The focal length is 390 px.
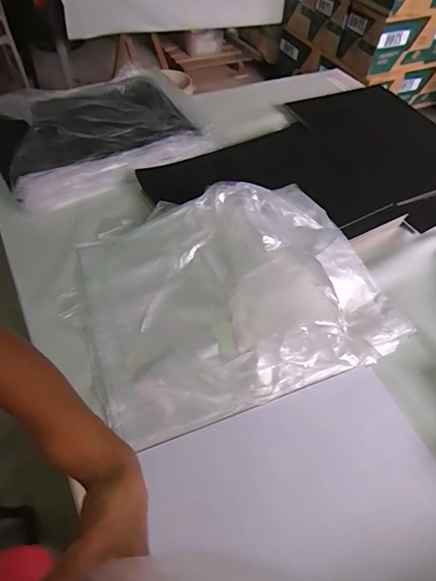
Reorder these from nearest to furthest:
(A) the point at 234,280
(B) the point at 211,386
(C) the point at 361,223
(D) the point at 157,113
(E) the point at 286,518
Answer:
(E) the point at 286,518 < (B) the point at 211,386 < (A) the point at 234,280 < (C) the point at 361,223 < (D) the point at 157,113

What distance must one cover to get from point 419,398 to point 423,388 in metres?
0.027

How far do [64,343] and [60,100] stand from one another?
860 mm

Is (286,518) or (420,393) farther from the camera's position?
(420,393)

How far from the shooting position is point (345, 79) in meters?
1.534

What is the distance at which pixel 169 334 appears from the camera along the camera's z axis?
73.9 cm

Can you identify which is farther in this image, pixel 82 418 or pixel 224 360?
pixel 224 360

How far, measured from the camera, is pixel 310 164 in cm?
128.0

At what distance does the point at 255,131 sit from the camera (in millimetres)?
1147

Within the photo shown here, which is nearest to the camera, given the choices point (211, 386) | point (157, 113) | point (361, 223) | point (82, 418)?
point (82, 418)

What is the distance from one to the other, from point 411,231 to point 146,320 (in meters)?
0.668

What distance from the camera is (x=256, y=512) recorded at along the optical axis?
0.572m

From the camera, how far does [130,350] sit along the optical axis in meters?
0.721

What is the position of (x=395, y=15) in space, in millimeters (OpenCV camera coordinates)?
(989, -1538, 2205)

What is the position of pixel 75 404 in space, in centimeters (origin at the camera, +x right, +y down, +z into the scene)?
(-13.7, 11.0, 38.0)

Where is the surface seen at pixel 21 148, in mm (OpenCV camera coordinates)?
(-476, -343, 957)

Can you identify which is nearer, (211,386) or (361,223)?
(211,386)

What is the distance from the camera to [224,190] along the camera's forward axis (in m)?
0.822

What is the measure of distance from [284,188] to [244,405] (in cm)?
55.1

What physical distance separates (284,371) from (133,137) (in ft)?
2.476

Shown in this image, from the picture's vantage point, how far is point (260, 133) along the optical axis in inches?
45.88

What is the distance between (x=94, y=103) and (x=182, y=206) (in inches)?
21.54

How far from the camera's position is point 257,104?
1.290 m
